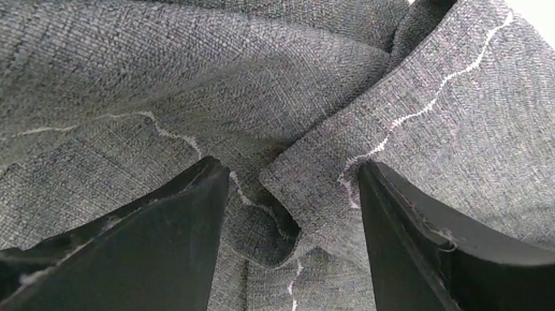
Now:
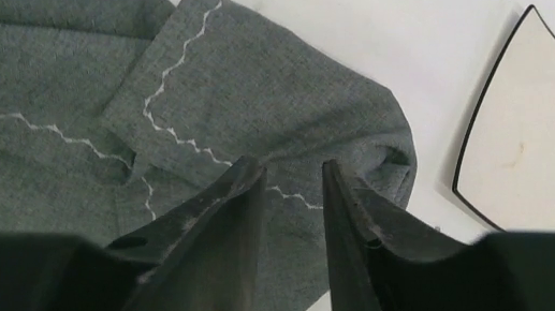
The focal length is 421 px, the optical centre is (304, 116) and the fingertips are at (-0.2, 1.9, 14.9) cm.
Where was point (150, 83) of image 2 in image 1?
[368, 134]
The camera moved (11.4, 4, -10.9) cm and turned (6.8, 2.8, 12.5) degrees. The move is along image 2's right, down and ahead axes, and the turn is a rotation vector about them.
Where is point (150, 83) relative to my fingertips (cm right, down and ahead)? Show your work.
Match in image 1: (368, 134)
Lens distortion: small
Corrected for the turn = (368, 134) rotated by (-6.8, -2.8, -12.5) degrees = (356, 172)
Parallax in x = 356 - 150 = 206 px
Pixels from centre = 356 - 304 = 52 px
Depth = (focal length · move right - pixels from centre · move ahead) / parallax = (421 · 11.4 - 52 · (-10.9)) / 206 = (4799.4 - (-566.8)) / 206 = 5366.2 / 206 = 26.0 cm
Right of the camera = (x - centre x) · depth / focal length = (150 - 304) · 26.0 / 421 = -9.5 cm
Down from the camera = (y - centre y) · depth / focal length = (83 - 116) · 26.0 / 421 = -2.0 cm
From the fingertips = (right, down, depth) - fingertips = (-9.5, -2.0, 26.0) - (-0.2, 1.9, 14.9) = (-9.3, -3.9, 11.1) cm
Between the fingers? no
